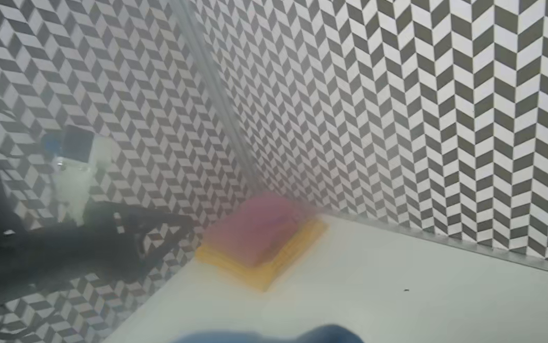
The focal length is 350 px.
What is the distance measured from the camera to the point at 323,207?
2.547 ft

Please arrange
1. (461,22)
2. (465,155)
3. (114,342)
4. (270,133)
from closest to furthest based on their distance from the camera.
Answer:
(461,22) → (465,155) → (114,342) → (270,133)

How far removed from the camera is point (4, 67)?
1.792ft

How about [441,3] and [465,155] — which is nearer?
[441,3]

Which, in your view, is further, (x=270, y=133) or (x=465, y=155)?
(x=270, y=133)

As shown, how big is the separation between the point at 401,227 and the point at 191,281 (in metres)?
0.427

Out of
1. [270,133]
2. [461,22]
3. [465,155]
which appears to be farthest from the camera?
[270,133]

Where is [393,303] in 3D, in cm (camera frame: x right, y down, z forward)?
(18.5, 19.3, 54.6)

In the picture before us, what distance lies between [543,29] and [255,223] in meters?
0.540

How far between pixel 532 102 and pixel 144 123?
639mm

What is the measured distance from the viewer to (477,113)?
1.553ft

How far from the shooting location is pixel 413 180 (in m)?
0.589

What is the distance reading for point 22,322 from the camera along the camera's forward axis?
0.571 metres

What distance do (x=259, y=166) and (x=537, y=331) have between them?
58.3 centimetres

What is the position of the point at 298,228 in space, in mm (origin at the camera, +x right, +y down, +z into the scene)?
(51, 117, 755)

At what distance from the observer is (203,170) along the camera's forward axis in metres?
0.852

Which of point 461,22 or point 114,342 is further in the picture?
point 114,342

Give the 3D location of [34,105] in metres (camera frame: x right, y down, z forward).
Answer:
(-0.406, -0.103, 0.582)

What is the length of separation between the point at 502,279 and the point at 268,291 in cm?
36.5

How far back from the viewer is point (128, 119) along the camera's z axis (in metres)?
0.702

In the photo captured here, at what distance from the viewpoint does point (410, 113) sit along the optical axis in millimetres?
531

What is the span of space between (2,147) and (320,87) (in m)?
0.536

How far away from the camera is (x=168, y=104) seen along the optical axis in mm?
762
